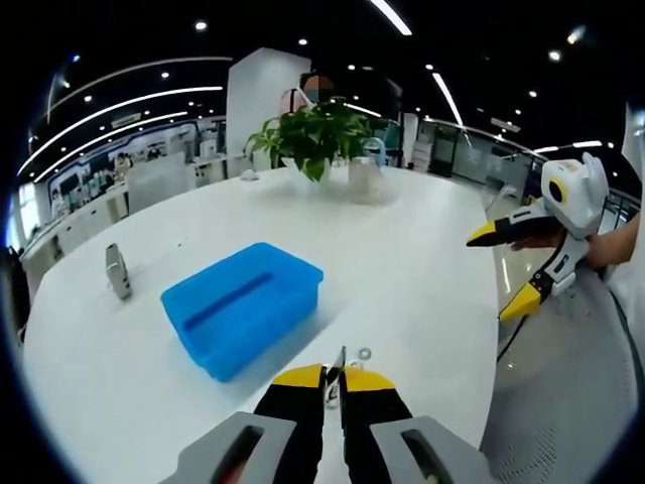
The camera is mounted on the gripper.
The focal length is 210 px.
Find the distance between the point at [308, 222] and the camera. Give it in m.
Roughly 0.496 m.
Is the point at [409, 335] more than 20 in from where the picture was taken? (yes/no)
No
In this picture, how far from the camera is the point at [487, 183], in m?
Somewhere near 4.389 m.
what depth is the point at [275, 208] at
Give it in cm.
I'd estimate 57.2 cm.
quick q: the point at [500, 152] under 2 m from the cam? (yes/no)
No
